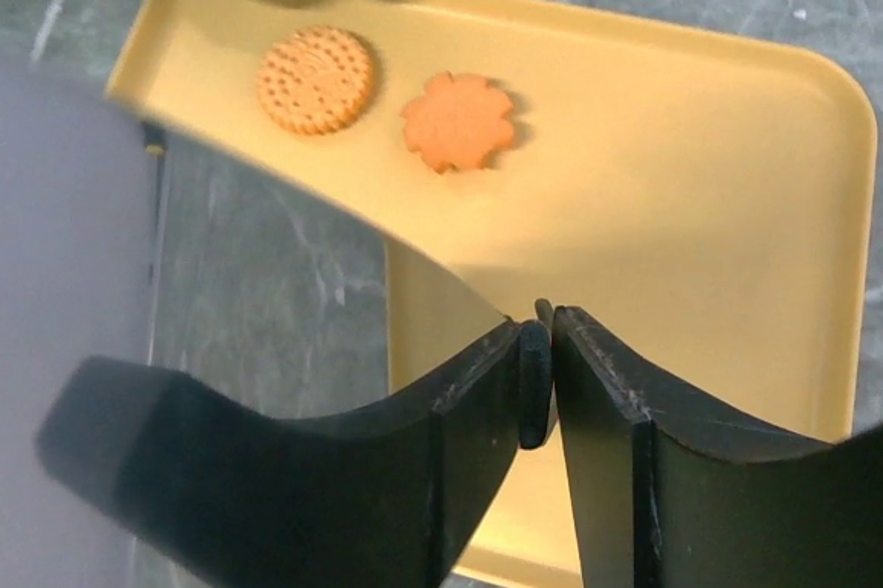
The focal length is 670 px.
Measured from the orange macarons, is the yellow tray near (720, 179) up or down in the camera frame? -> down
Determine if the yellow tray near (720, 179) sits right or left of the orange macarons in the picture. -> right
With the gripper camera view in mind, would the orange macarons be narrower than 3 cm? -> nope
